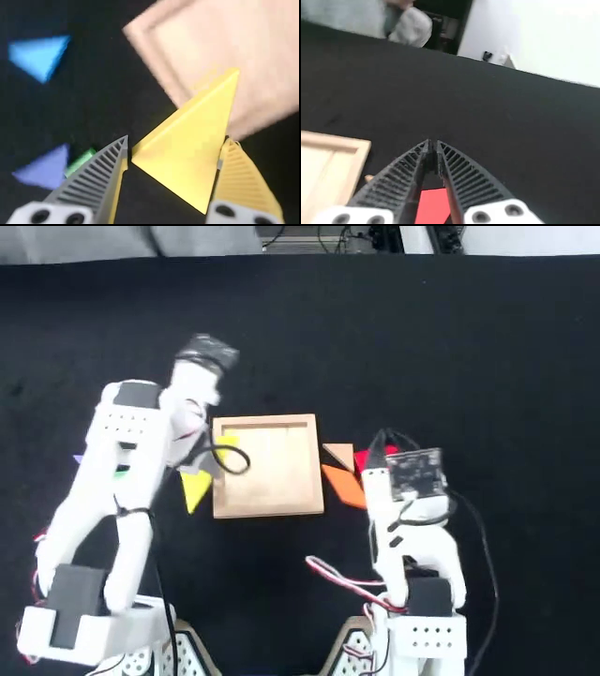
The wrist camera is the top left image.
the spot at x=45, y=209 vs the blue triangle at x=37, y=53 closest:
spot at x=45, y=209
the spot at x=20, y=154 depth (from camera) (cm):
19.7
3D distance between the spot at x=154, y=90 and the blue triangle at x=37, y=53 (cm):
9.2
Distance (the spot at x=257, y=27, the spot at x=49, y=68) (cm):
15.5
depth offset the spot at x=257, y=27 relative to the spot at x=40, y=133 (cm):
-3.9
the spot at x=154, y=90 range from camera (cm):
16.9
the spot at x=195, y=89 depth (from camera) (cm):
16.5
